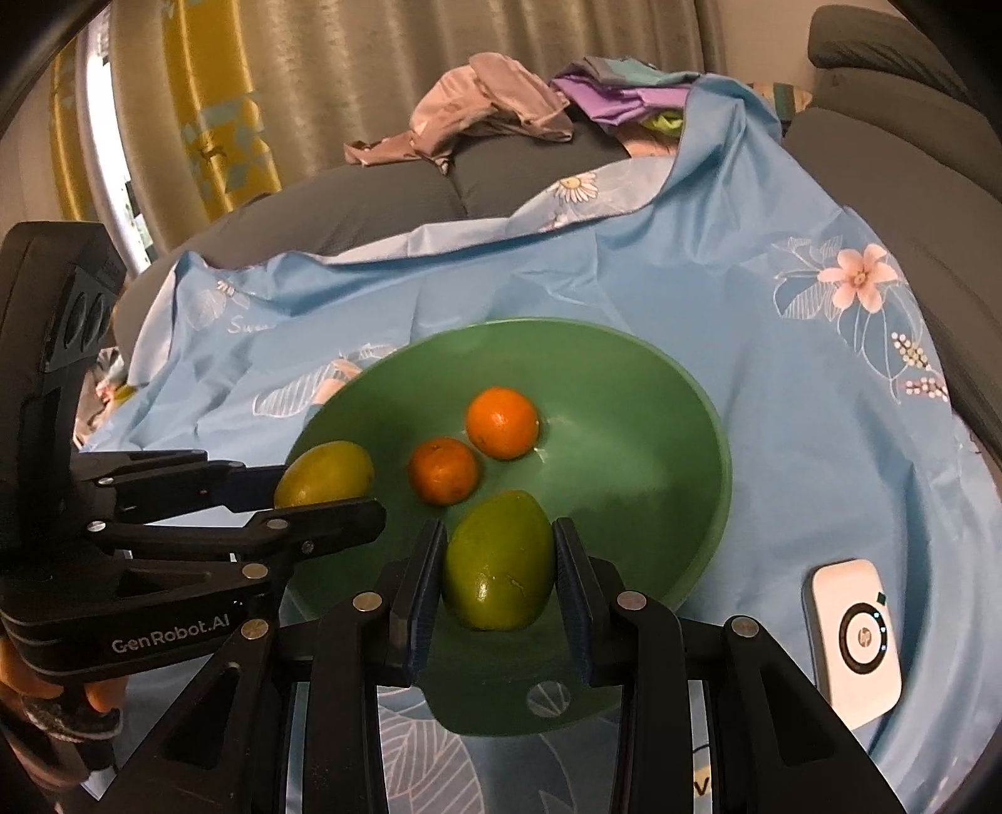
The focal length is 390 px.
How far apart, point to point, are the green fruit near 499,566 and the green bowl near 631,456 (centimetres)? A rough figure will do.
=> The vector from the green fruit near 499,566 to the green bowl near 631,456 has a length of 15 cm.
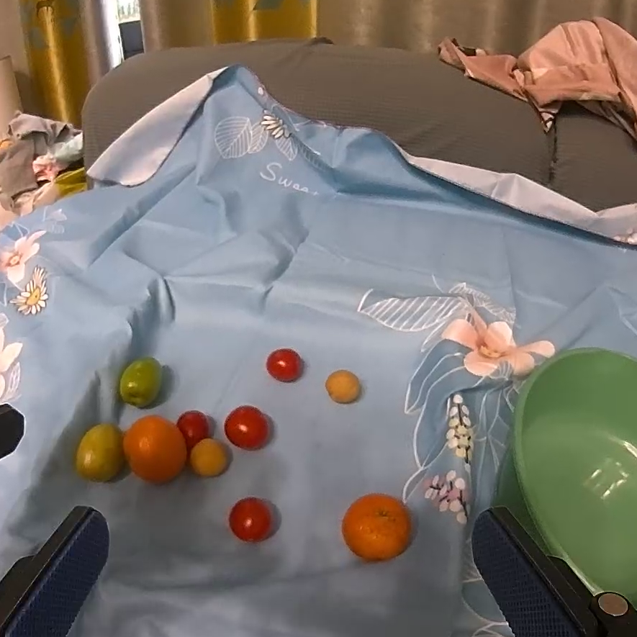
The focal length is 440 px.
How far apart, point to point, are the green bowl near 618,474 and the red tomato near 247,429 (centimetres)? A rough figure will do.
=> The vector from the green bowl near 618,474 to the red tomato near 247,429 has a length of 30 cm.
